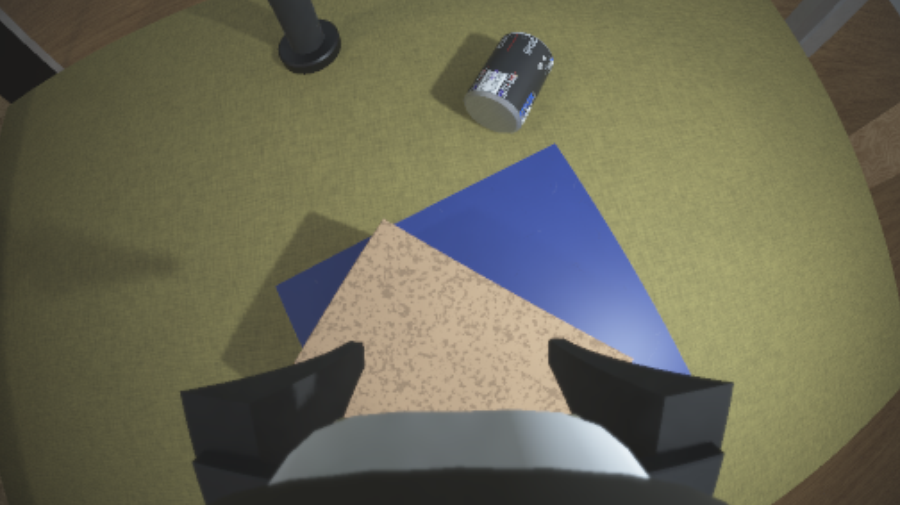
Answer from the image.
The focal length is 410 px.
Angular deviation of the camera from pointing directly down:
12 deg
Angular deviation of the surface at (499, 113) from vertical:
1 deg
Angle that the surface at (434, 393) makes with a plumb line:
90 deg
